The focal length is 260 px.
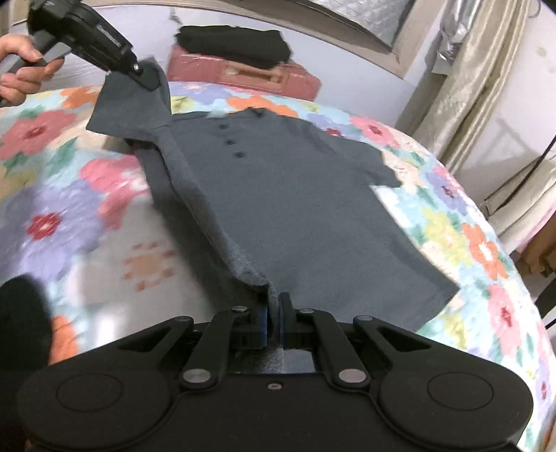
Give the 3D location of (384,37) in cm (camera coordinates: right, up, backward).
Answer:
(45.5, 81.3, -84.6)

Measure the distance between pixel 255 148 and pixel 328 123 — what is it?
0.303 m

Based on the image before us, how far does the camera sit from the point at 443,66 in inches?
35.14

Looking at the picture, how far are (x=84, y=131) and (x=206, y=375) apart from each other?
0.442 metres

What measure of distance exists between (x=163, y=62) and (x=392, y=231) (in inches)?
36.13

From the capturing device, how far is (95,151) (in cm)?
29.4

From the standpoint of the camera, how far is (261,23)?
73.9 centimetres

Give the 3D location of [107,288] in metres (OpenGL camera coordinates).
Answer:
(-0.148, -0.052, -0.189)

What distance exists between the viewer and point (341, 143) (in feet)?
1.721

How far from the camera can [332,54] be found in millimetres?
912

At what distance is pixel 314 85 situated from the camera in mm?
713

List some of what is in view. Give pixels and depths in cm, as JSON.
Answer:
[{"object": "pink box", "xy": [244, 73], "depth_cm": 62.4}, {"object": "dark grey polo shirt", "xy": [297, 193], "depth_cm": 34.7}, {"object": "flowered bed cover", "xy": [85, 207], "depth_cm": 23.2}]

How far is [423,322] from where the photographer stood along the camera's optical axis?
280 mm

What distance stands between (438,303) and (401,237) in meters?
0.119

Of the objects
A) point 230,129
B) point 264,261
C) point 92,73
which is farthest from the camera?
point 92,73

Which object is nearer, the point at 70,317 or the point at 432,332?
the point at 70,317

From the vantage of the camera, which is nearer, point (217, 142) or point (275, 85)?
point (217, 142)

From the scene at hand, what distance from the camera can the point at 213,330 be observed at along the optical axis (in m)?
0.078
